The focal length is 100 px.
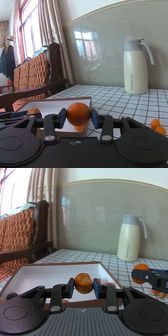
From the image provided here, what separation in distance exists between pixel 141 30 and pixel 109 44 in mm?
242

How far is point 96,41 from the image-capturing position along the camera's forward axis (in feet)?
2.101

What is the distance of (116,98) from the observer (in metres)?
0.441

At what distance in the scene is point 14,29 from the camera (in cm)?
151.5

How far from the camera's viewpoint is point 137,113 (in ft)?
0.960

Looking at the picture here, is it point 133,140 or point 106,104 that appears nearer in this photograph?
point 133,140

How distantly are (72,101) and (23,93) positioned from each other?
1.151 feet

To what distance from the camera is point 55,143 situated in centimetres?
4.9

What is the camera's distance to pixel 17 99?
48.8cm

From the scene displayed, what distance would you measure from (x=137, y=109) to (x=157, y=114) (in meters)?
0.085

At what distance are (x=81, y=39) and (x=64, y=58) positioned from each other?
8.98 inches

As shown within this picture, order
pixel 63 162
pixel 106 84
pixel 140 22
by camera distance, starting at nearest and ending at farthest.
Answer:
pixel 63 162, pixel 140 22, pixel 106 84

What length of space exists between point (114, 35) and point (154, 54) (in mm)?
273

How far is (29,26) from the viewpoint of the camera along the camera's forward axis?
1412 mm

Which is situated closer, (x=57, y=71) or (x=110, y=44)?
(x=110, y=44)

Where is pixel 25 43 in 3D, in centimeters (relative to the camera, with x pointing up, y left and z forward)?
(89.2, 124.6, 167.6)

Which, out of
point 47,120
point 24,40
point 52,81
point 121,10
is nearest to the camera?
point 47,120

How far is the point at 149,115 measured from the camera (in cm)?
26.1

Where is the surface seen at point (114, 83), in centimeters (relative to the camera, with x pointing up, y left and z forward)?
(0.5, -20.7, 64.3)

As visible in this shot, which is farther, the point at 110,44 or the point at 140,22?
the point at 110,44

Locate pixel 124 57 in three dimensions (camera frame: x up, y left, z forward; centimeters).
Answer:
(13.7, -20.6, 45.3)

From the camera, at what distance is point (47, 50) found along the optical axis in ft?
2.433

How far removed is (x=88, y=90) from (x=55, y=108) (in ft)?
0.910
